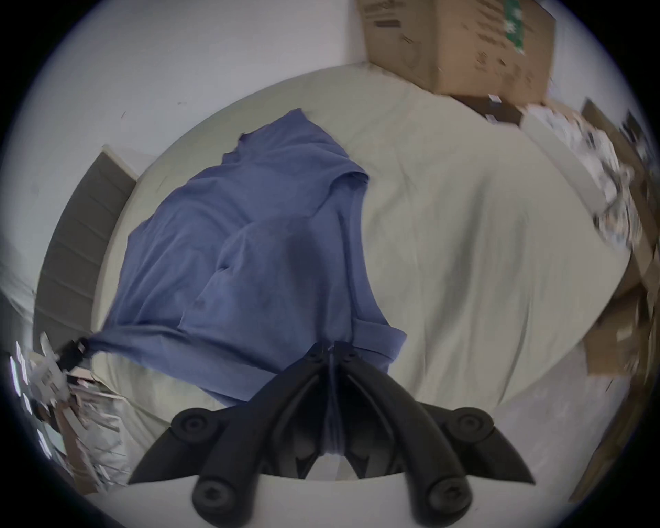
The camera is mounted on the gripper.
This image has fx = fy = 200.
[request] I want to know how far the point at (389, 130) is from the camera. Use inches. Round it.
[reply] 11 in.
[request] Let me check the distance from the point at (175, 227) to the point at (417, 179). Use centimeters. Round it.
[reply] 41 cm.
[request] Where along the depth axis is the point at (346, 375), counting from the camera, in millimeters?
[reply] 77 mm.
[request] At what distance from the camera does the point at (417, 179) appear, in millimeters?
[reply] 225 mm.
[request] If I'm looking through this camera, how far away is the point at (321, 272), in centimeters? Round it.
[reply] 19 cm.
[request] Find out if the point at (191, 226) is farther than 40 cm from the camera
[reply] No.
